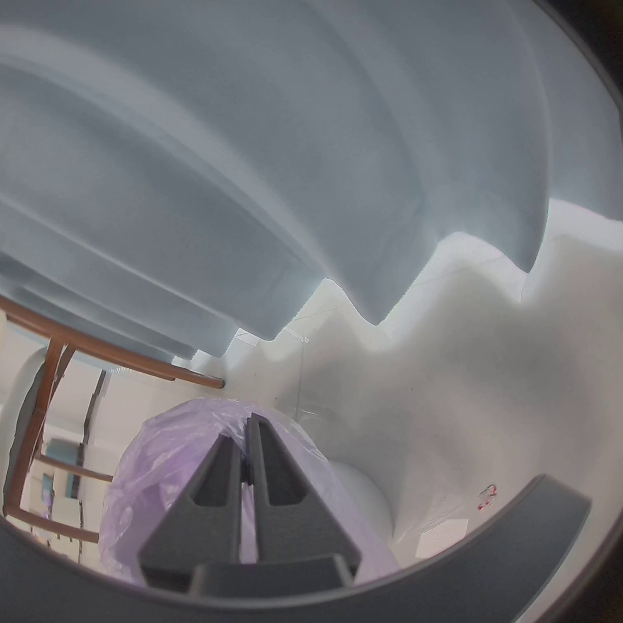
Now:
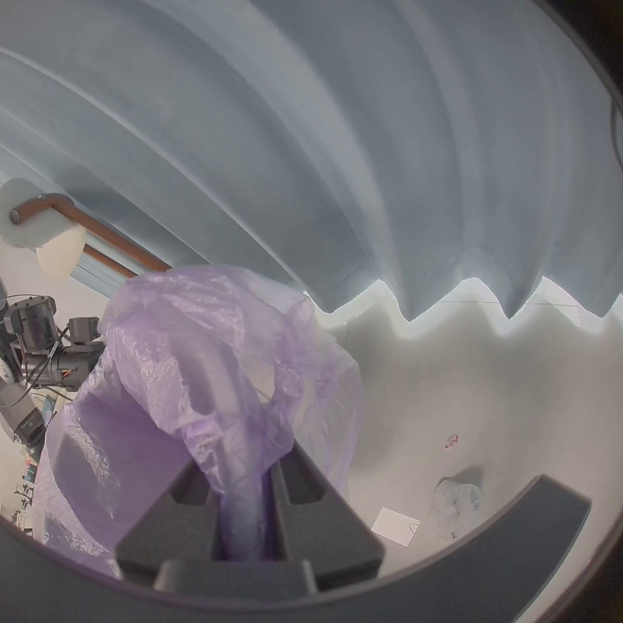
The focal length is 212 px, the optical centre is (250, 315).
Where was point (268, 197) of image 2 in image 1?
[113, 207]
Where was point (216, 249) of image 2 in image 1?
[112, 292]
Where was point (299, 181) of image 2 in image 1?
[147, 173]
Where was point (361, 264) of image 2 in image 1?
[288, 264]
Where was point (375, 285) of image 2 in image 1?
[322, 286]
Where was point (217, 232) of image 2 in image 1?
[105, 272]
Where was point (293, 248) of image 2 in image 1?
[176, 265]
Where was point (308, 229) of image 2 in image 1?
[186, 234]
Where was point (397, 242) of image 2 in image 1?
[285, 190]
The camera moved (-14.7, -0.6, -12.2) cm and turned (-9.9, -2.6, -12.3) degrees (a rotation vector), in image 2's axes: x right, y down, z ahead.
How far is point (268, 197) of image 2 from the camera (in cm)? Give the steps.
Match in image 1: (113, 207)
Lens distortion: too large to triangulate
Depth by eye ≈ 31.0 cm
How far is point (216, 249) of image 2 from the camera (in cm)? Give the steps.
Match in image 1: (112, 292)
Lens distortion: too large to triangulate
Depth by eye ≈ 47.2 cm
